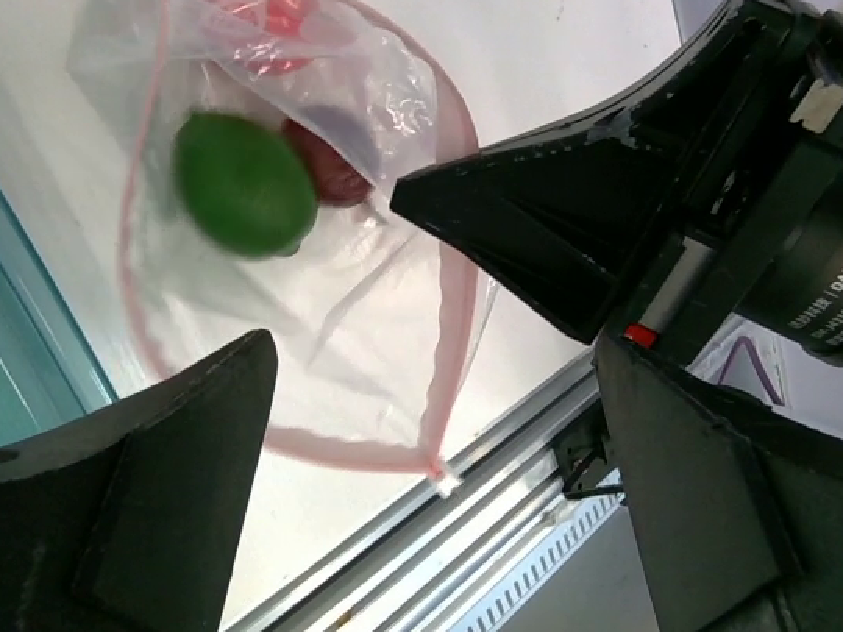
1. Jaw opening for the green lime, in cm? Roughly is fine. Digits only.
8
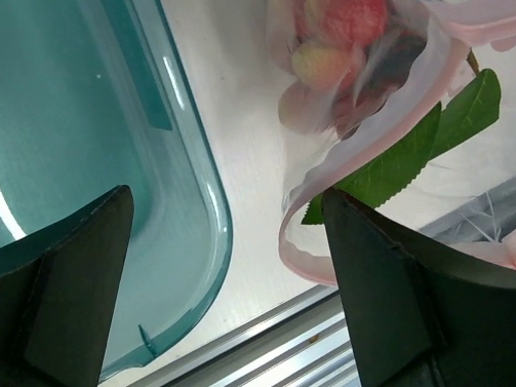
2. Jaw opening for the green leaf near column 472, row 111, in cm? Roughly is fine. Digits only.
2
